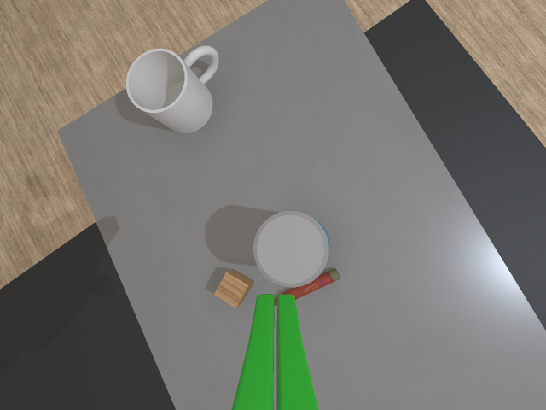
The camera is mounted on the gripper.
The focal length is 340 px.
Operator: What depth would a depth sensor at the camera report for the block at (234, 288) (inches)? Just the number.
Robot: 15.4
Operator: Length of the straight line joining the mug at (165, 84) and the block at (234, 288) (inches)? Just the number.
Robot: 10.7
Operator: Depth reading at the can at (291, 248) (inches)? Just the number.
Robot: 11.5
Operator: Please tell me the depth of the marker at (314, 285) as seen from the camera. Report lengths in inches. Just the number.
Robot: 15.5
Operator: How far off is the marker at (314, 285) from the can at (291, 248) (inches)? Just the number.
Robot: 4.7
